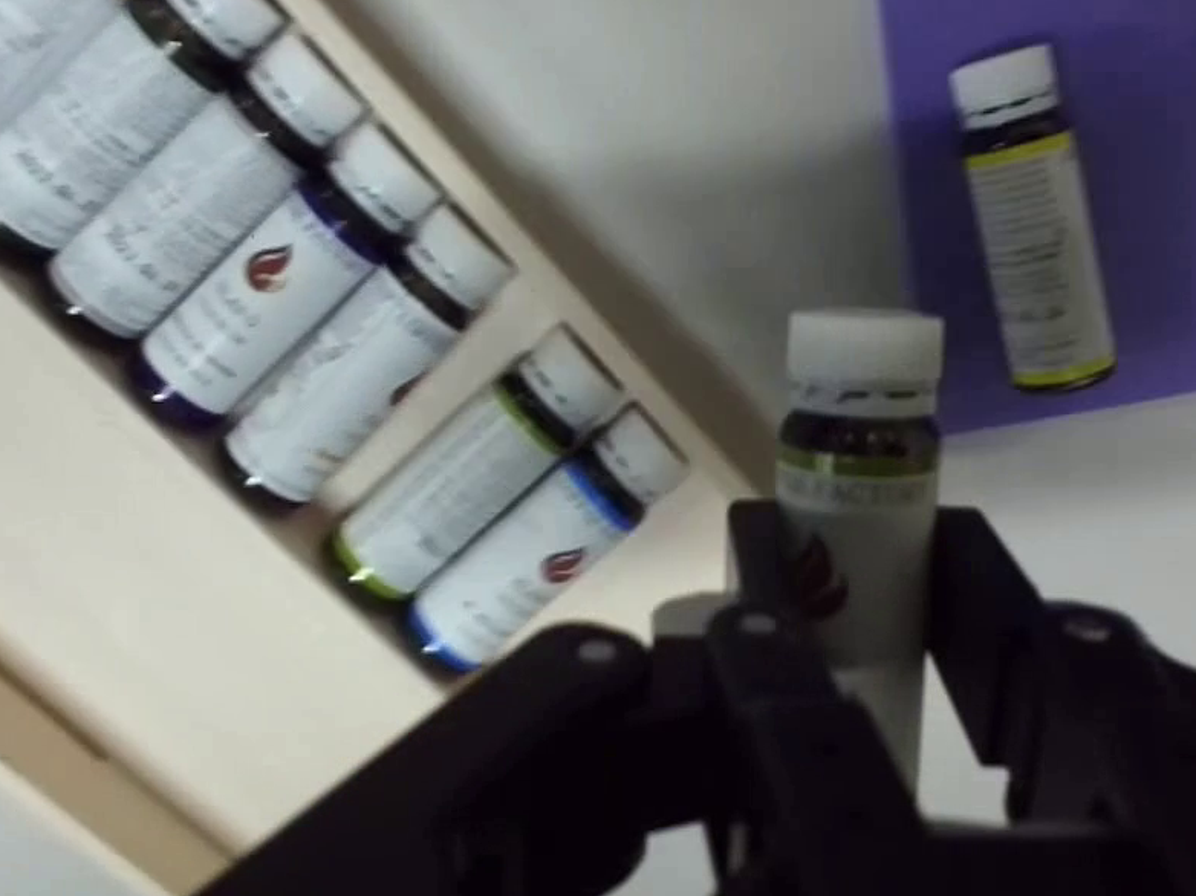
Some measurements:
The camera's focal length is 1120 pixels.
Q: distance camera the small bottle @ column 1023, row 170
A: 251 millimetres
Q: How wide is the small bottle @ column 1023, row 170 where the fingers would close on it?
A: 24 millimetres
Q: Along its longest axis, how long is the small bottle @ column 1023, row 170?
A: 78 millimetres
